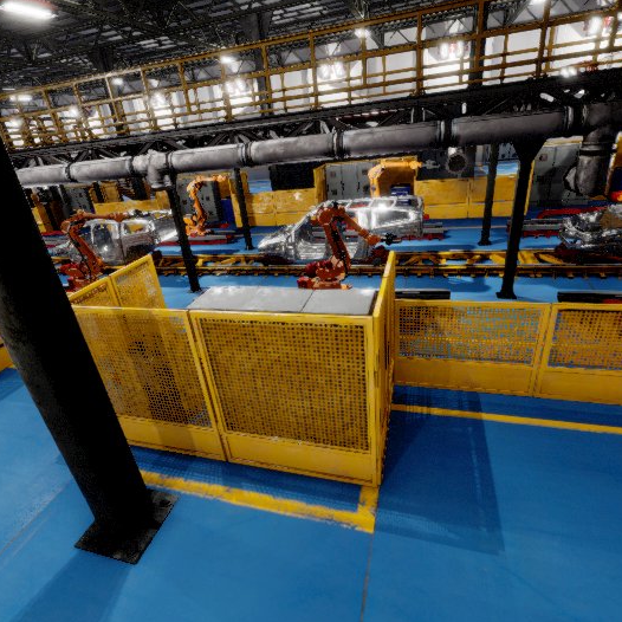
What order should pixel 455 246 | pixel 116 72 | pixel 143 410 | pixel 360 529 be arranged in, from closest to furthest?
pixel 360 529
pixel 143 410
pixel 116 72
pixel 455 246

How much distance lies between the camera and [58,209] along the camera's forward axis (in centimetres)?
2182

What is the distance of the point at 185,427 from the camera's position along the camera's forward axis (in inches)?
195

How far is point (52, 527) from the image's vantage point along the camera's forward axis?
14.2ft

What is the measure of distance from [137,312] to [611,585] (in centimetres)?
528

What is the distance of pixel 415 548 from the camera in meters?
3.83

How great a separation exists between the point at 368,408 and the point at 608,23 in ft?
104

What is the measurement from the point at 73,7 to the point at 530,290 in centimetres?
1563

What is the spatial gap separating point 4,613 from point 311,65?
928 cm

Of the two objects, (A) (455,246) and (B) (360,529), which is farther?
(A) (455,246)

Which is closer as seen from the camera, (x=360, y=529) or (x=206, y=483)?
(x=360, y=529)

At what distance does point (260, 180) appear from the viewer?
33.2 meters

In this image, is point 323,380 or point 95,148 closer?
point 323,380

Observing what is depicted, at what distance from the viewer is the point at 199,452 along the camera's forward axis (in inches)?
202

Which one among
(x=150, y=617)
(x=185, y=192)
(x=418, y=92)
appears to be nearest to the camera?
(x=150, y=617)

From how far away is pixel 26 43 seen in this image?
1760cm

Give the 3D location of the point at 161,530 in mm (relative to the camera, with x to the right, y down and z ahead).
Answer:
(-1702, 2490, 4207)

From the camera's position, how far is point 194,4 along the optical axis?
16.4 metres

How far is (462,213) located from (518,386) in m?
11.0

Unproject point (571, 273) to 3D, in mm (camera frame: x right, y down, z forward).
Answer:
(6174, -875, 9249)

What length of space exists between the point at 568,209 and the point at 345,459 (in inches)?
475

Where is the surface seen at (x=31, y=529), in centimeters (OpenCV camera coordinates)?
(-333, 259, 435)

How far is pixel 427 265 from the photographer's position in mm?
10145
